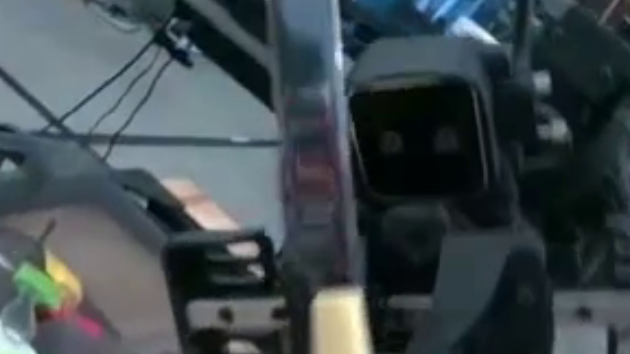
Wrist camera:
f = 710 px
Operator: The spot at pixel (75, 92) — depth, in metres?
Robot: It's 3.300 m away.
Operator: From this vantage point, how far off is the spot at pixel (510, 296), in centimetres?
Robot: Somewhere near 19.5 cm.
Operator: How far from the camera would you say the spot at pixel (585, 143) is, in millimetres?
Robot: The spot at pixel (585, 143) sits about 264 mm away.
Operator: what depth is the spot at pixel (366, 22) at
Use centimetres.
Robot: Maybe 101.0 cm.
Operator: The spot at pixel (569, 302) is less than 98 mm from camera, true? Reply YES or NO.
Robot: NO.
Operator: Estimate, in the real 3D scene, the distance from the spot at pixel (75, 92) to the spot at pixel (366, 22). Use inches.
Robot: That's roughly 99.6 in.
